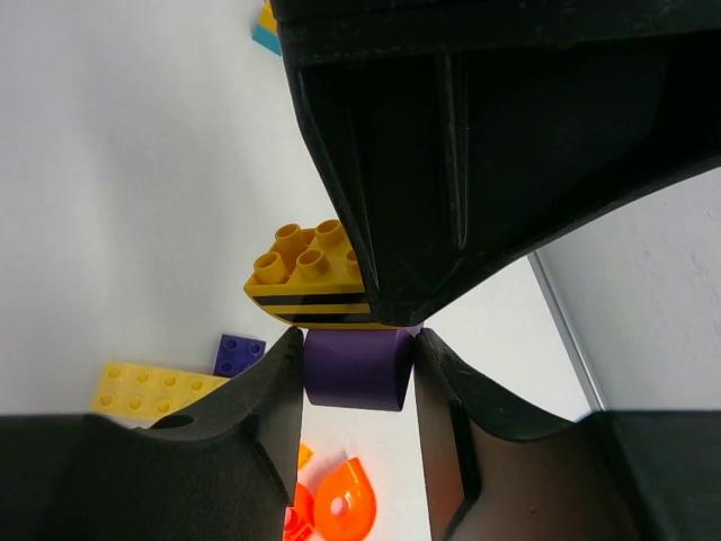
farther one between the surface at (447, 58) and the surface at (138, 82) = The surface at (138, 82)
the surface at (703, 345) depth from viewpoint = 17.3 inches
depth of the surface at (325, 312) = 5.2 inches
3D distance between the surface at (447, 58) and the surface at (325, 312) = 3.4 inches
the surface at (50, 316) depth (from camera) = 10.6 inches
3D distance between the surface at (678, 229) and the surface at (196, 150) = 18.4 inches
